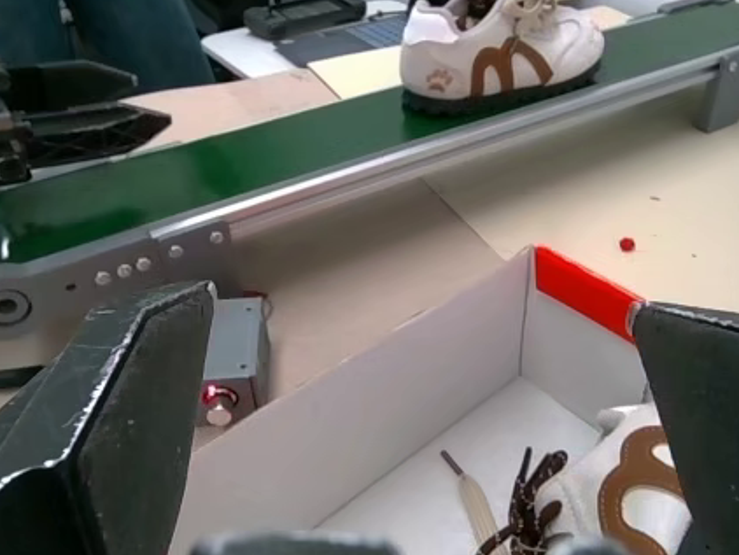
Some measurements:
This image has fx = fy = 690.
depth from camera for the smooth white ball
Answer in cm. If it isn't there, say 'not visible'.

not visible

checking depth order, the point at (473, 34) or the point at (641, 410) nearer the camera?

The point at (641, 410).

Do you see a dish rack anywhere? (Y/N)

N.

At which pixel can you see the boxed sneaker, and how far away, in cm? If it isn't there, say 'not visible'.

(619, 471), 24.3 cm

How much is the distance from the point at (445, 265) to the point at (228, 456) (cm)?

About 23.6 cm.

